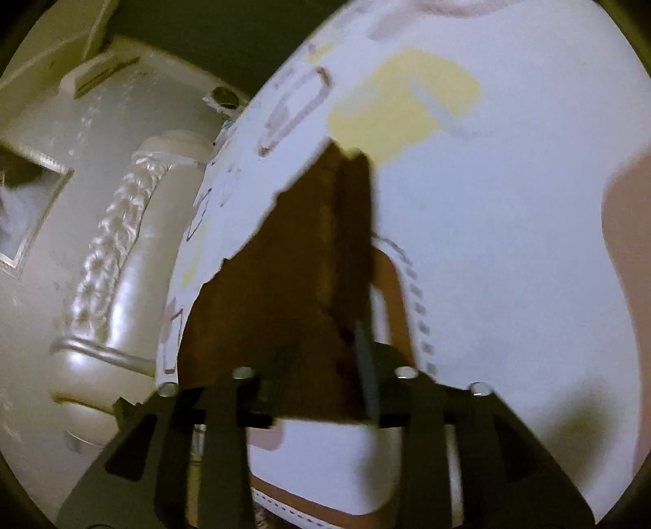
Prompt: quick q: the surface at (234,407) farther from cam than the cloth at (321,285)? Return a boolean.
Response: false

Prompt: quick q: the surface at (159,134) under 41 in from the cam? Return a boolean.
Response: false

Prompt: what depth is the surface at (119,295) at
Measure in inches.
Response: Approximately 33.3 in.

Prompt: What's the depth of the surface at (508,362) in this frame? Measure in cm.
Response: The surface at (508,362) sits about 9.2 cm away.

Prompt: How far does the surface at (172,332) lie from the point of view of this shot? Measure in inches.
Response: The surface at (172,332) sits about 27.9 in away.

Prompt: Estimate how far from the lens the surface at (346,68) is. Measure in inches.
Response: 14.3 in.

